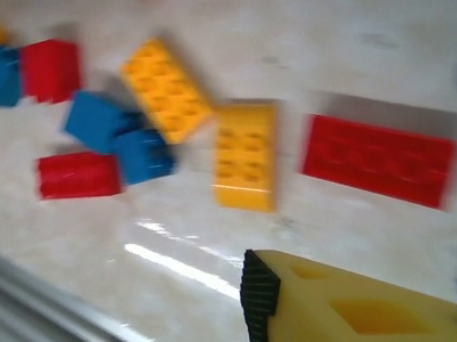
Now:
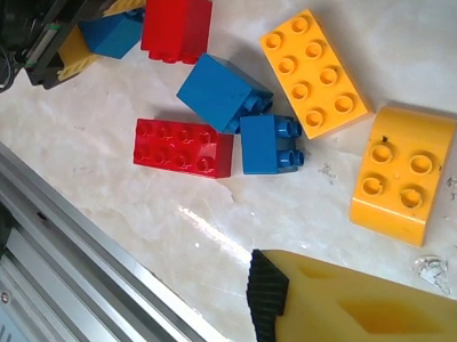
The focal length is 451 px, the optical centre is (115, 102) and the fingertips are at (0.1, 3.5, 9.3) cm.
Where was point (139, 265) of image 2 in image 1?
[65, 292]
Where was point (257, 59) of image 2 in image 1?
[122, 86]
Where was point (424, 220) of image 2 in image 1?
[269, 189]
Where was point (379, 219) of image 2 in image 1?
[239, 197]
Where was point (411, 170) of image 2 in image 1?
[249, 150]
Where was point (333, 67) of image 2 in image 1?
[178, 81]
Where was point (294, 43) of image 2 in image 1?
[147, 67]
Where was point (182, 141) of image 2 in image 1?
[77, 170]
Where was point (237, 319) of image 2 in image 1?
[155, 320]
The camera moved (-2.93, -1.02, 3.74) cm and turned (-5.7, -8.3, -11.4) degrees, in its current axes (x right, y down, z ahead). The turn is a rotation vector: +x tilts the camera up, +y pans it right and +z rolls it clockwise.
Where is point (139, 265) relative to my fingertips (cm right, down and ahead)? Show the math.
Same point in image 1: (65, 292)
Lens distortion: small
With the camera's turn undone = (65, 292) rotated by (5.7, 8.3, 11.4) degrees = (100, 233)
Shift in x = 100 - 139 = -39 px
Pixels from centre = 100 - 115 = -15 px
Depth = (focal length × move right - pixels from centre × move ahead) / shift = (451 × (-2.93) - (-15) × 3.74) / (-39) = (-1321.43 - (-56.1)) / (-39) = -1265.33 / (-39) = 32.4 cm
Right of the camera = (x - centre x) × depth / focal length = (139 - 115) × 32.4 / 451 = 1.7 cm
Down from the camera = (y - centre y) × depth / focal length = (265 - 102) × 32.4 / 451 = 11.7 cm
From the fingertips = (right, down, depth) - fingertips = (1.7, 11.7, 32.4) - (0.1, 3.5, 9.3) = (1.6, 8.2, 23.1) cm
Would closing now pinch that exact spot? no
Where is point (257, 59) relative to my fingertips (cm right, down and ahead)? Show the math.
Same point in image 1: (122, 86)
Lens distortion: small
With the camera's turn undone = (122, 86) rotated by (5.7, 8.3, 11.4) degrees = (196, 49)
Shift in x = 196 - 257 = -61 px
Pixels from centre = 196 - 115 = 81 px
Depth = (focal length × move right - pixels from centre × move ahead) / shift = (451 × (-2.93) - 81 × 3.74) / (-61) = (-1321.43 - 302.94) / (-61) = -1624.37 / (-61) = 26.6 cm
Right of the camera = (x - centre x) × depth / focal length = (257 - 115) × 26.6 / 451 = 8.4 cm
Down from the camera = (y - centre y) × depth / focal length = (59 - 102) × 26.6 / 451 = -2.5 cm
From the fingertips = (right, down, depth) - fingertips = (8.4, -2.5, 26.6) - (0.1, 3.5, 9.3) = (8.3, -6.0, 17.3) cm
Would closing now pinch that exact spot? no
